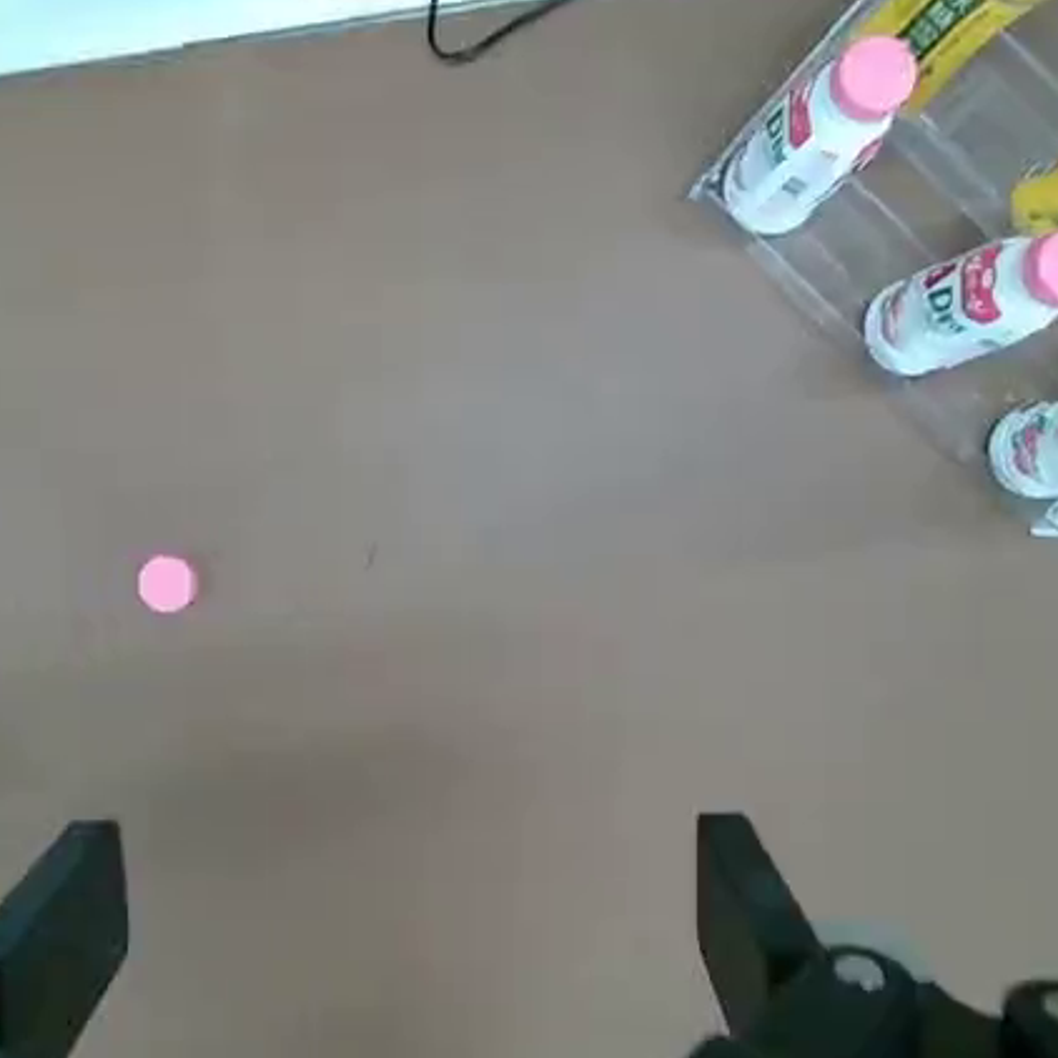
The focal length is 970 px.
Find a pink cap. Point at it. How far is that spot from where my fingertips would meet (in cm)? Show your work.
Where the fingertips would meet: pixel (419, 823), depth ≈ 15.6 cm
Pink cap: pixel (878, 71), depth ≈ 49.4 cm
Forward = object depth - fingertip depth = 49.4 - 15.6 = 33.8 cm
Right of the fingertips ≈ 21.7 cm
Down from the fingertips ≈ -26.6 cm
Distance = sqrt(forward^2 + right^2 + down^2) = sqrt(33.8^2 + 21.7^2 + (-26.6)^2) = 48.2 cm
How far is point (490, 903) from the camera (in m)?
0.68
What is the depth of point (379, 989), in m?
0.68
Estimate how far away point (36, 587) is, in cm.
68.3
